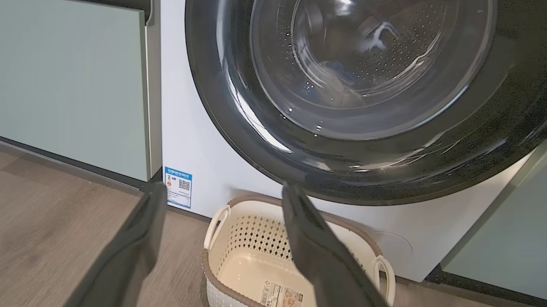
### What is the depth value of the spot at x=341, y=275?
69 millimeters

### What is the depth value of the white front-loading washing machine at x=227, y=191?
638 millimeters

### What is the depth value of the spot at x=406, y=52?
436 millimeters

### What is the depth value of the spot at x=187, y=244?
662 millimeters

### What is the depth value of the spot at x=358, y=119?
495 millimeters

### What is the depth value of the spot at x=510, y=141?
421 millimeters

